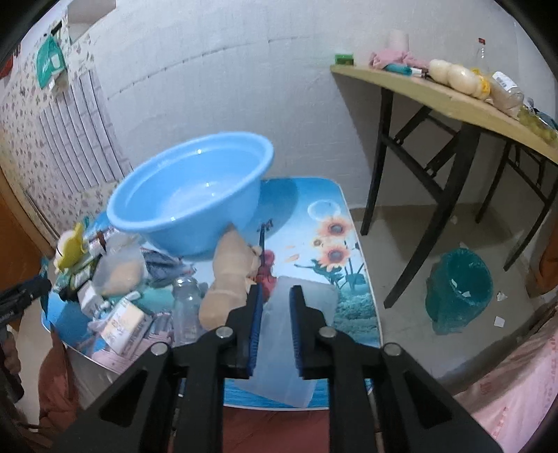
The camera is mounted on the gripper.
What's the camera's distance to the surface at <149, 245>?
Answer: 0.304 meters
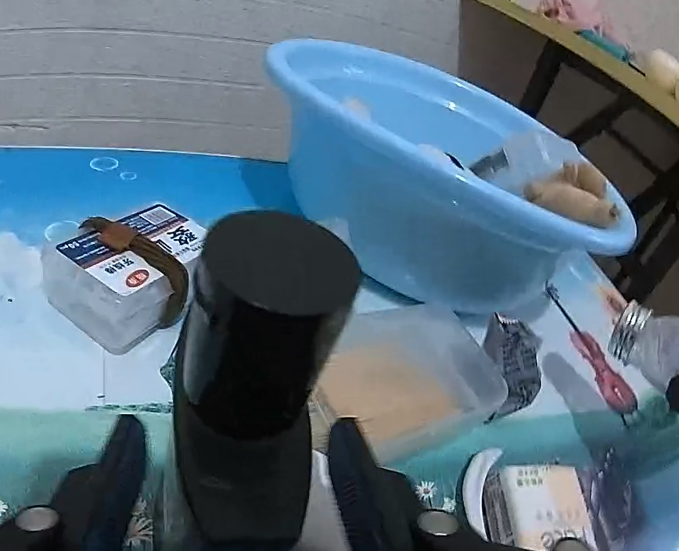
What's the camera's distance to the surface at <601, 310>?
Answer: 0.375 meters
